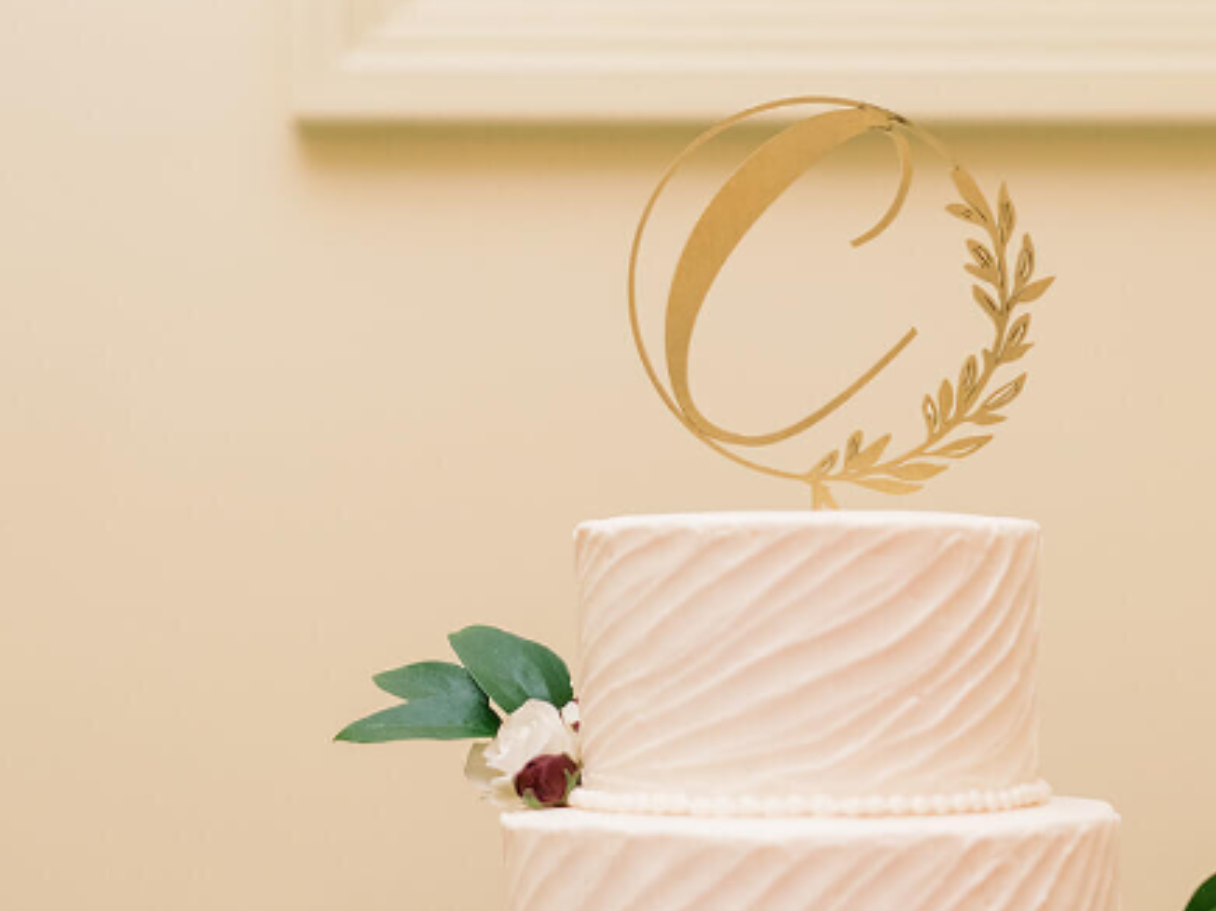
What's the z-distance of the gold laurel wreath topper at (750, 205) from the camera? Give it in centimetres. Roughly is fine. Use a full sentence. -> The camera is separated from the gold laurel wreath topper at (750, 205) by 119 centimetres.
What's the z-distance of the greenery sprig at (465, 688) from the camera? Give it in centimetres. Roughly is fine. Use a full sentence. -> The camera is separated from the greenery sprig at (465, 688) by 119 centimetres.
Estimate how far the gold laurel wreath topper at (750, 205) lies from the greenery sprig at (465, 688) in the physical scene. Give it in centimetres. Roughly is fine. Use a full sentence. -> Taking depth into account, the greenery sprig at (465, 688) and the gold laurel wreath topper at (750, 205) are 21 centimetres apart.
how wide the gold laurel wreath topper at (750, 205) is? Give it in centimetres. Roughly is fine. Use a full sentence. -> The span of the gold laurel wreath topper at (750, 205) from edge to edge is 14 centimetres.
